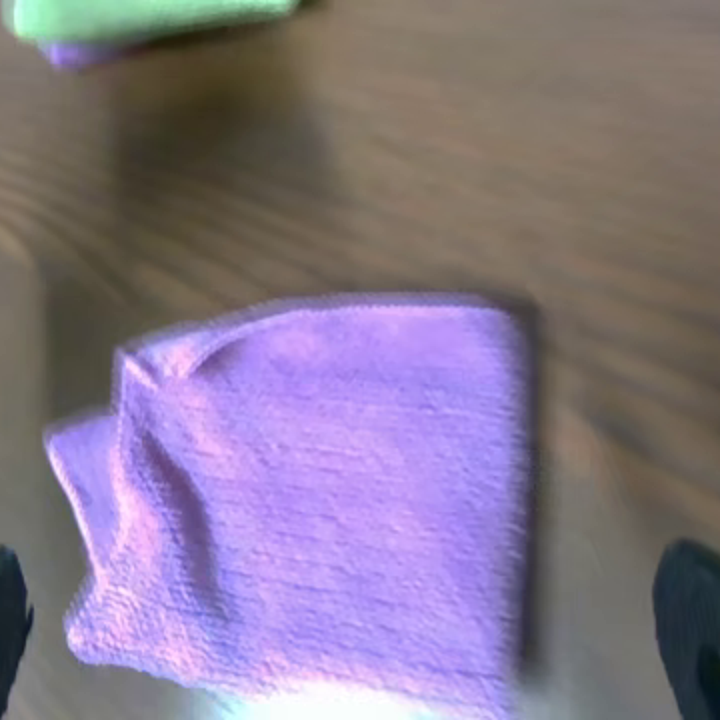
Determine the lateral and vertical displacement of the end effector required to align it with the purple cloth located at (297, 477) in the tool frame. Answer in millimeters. left: 11 mm, then down: 52 mm
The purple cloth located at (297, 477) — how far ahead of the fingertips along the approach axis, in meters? around 0.104 m
